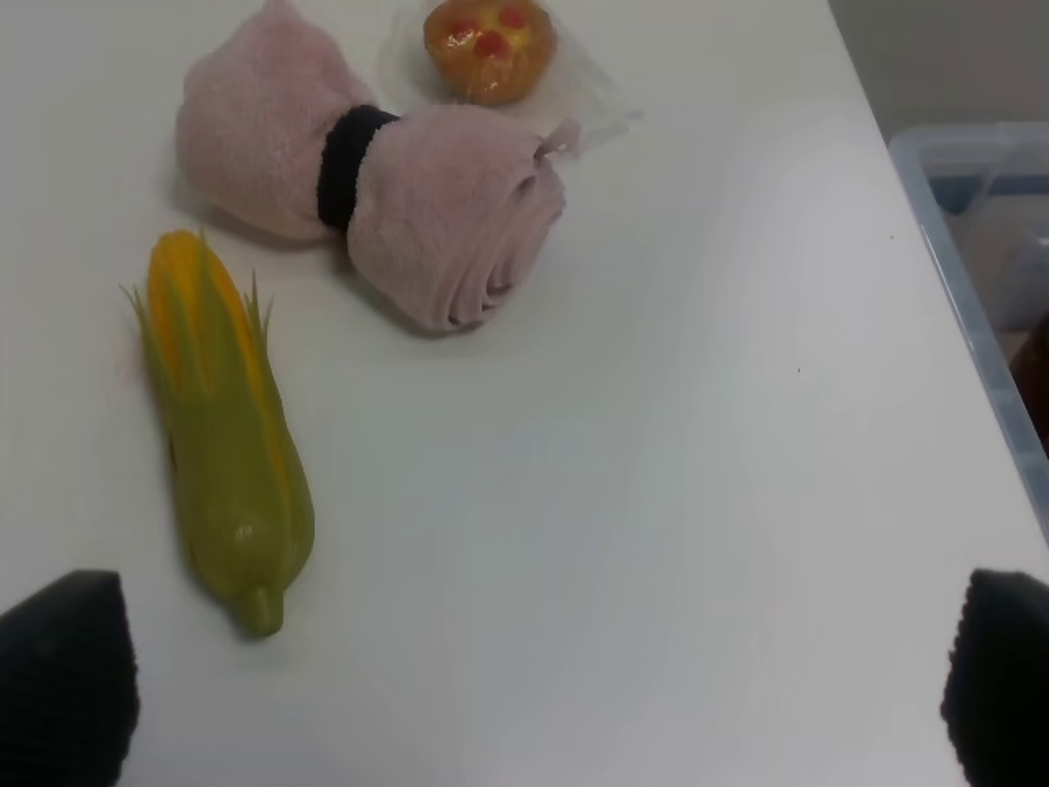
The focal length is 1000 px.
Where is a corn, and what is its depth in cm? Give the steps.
Pixel: (222, 430)
Edges: (168, 446), (285, 419)
Size in the image = √((285 - 168)² + (446 - 419)²) = 120 px
Real size ≈ 4.6 cm
Distance from the camera = focal length · real size / size in the image = 1000 · 4.6 / 120 = 38.3 cm
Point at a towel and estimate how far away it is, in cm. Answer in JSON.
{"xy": [379, 182], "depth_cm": 43.3}
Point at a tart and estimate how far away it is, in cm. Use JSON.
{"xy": [489, 46], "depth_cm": 53.4}
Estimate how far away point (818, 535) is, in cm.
41.9
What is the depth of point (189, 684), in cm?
37.2
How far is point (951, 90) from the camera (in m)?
0.64
